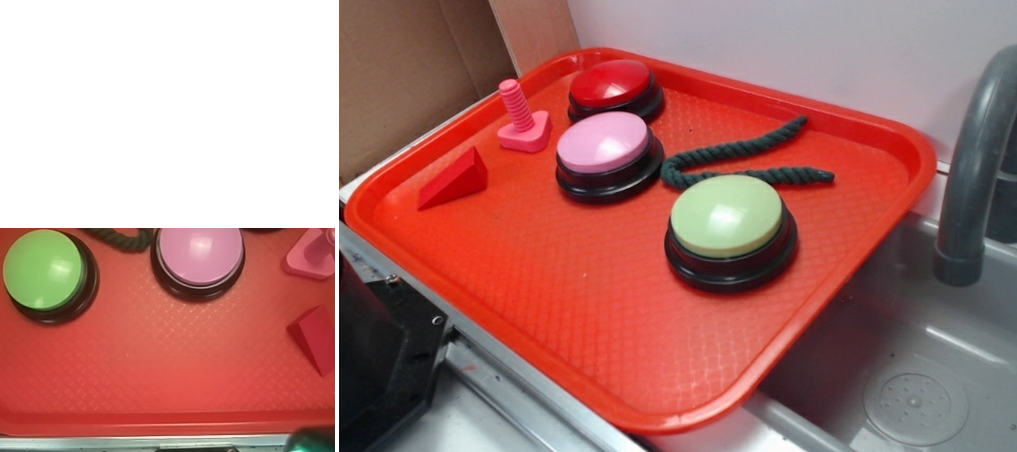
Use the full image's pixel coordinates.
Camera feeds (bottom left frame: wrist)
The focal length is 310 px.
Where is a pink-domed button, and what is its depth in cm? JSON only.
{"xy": [198, 248], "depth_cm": 25.3}
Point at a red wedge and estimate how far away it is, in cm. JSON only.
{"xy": [318, 338], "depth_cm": 27.8}
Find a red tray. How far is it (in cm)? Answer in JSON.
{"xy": [165, 381], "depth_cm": 28.4}
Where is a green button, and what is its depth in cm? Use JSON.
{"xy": [44, 271], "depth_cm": 25.2}
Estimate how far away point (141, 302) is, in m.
0.29
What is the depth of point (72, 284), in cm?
25.2
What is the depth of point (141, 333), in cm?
28.5
